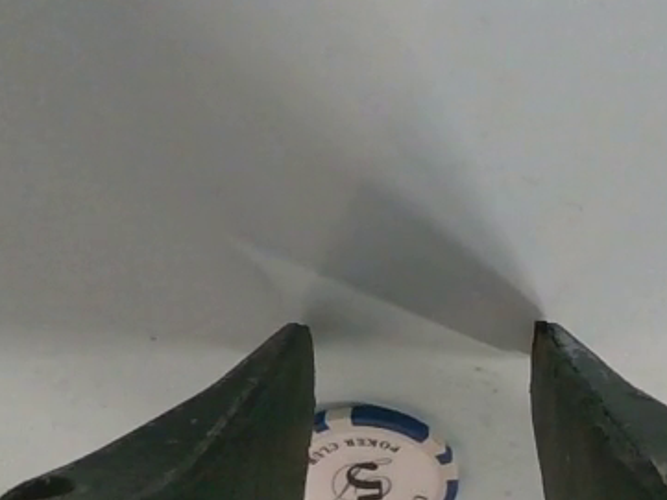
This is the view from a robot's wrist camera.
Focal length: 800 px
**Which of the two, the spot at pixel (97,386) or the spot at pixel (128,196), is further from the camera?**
Probably the spot at pixel (97,386).

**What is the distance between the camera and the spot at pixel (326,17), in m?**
0.119 m, roughly.

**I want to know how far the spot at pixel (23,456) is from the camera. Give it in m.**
Depth: 0.183 m.

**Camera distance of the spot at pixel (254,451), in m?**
Roughly 0.097 m from the viewpoint.

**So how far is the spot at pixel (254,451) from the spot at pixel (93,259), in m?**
I'd say 0.067 m.

